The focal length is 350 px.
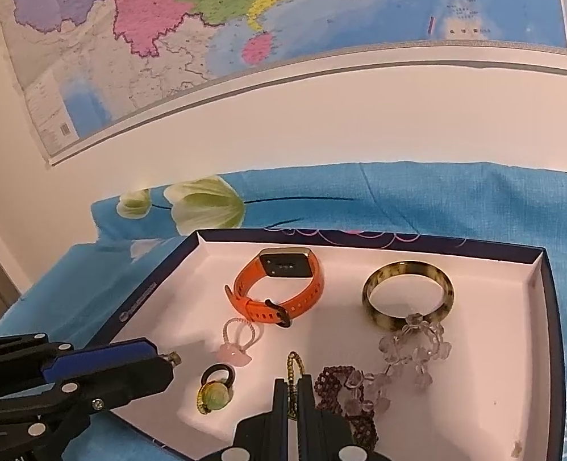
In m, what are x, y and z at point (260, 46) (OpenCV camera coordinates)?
(-0.022, -0.183, 0.308)

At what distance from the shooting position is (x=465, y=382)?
0.15 meters

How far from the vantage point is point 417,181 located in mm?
295

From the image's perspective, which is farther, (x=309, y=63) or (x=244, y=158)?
(x=244, y=158)

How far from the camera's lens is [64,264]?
46.3cm

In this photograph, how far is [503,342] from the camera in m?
0.17

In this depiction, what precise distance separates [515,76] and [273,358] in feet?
0.96

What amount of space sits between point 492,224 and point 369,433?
21.9 centimetres

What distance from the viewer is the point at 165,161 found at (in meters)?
0.44

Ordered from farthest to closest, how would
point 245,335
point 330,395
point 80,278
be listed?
1. point 80,278
2. point 245,335
3. point 330,395

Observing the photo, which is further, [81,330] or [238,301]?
[81,330]

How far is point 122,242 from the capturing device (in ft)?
1.47

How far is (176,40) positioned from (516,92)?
0.34m

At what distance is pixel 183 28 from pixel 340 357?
1.169ft

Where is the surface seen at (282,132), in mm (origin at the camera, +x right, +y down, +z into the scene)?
(-2, -103, 354)

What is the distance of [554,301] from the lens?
0.15 m

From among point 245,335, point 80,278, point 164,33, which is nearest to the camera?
point 245,335

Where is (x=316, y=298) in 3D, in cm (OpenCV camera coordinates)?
(2.3, 4.7, 23.9)

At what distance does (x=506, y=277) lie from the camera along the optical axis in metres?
0.20

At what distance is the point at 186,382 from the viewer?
0.683ft

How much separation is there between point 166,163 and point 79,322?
9.19 inches

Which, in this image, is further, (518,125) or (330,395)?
(518,125)

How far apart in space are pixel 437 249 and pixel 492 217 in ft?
0.30
